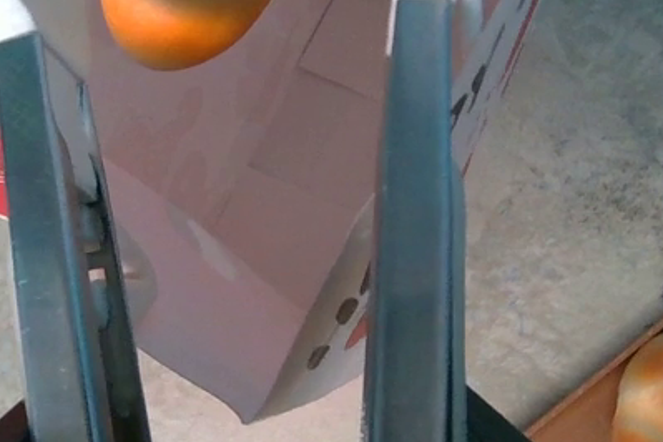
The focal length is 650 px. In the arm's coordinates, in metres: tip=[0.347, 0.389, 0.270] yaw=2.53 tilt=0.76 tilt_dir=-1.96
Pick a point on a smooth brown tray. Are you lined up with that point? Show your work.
Smooth brown tray: pixel (574, 432)
Going straight down, the gripper lands at: (352, 361)
Offset right in the image ~ 0.103 m
Offset up in the image ~ -0.033 m
Image right, in the arm's axes = (cos(yaw), sin(yaw)) = (cos(2.53), sin(2.53)) = (-0.819, 0.574)
Image up, in the arm's axes = (-sin(yaw), cos(yaw)) = (-0.574, -0.819)
Move = offset right * image right + offset up * image up = 0.103 * (-0.819, 0.574) + (-0.033) * (-0.574, -0.819) = (-0.065, 0.086) m
New position = tip + move = (0.347, 0.389) + (-0.065, 0.086) = (0.282, 0.475) m
Length of the move = sqrt((-0.065)**2 + 0.086**2) = 0.108 m
Lined up (within 0.02 m)? 0.108 >= 0.02, so no
